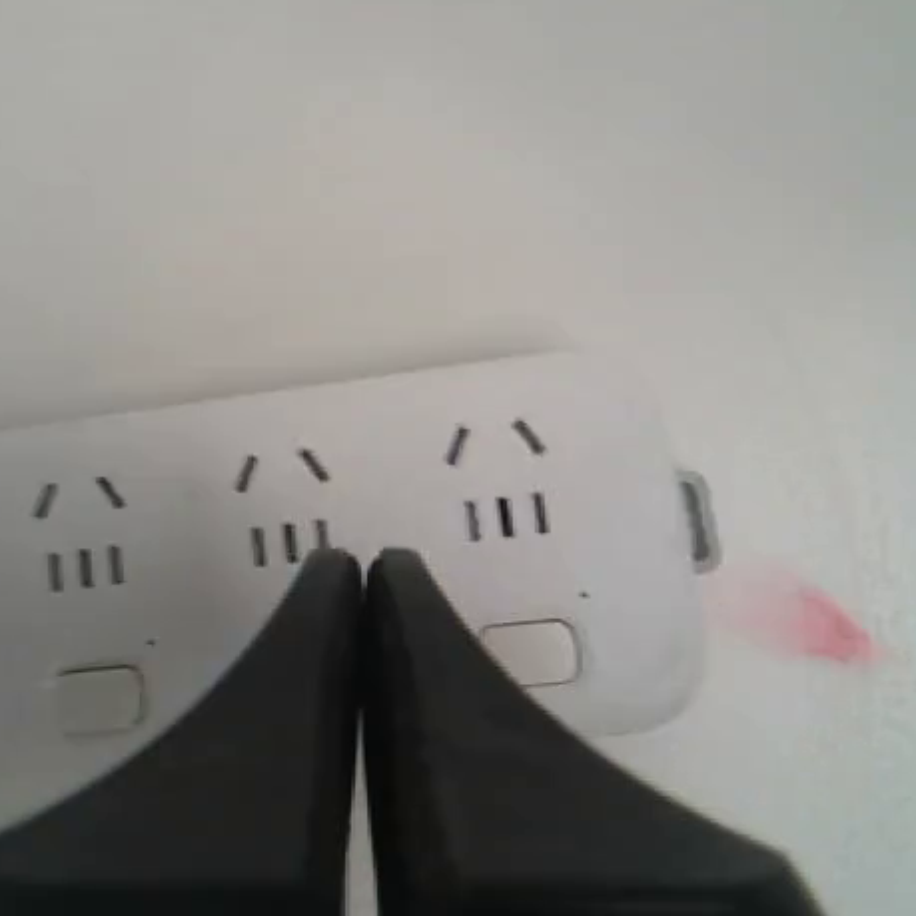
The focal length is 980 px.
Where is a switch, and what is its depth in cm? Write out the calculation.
Pixel: (100, 701)
Endpoints: (59, 704), (142, 696)
Size in the image = √((142 - 59)² + (704 - 696)²) = 83 px
True size ≈ 1.7 cm
Depth = focal length × true size / size in the image = 980 × 1.7 / 83 = 20.1 cm
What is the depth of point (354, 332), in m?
0.215
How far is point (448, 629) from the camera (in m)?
0.093
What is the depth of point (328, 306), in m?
0.216
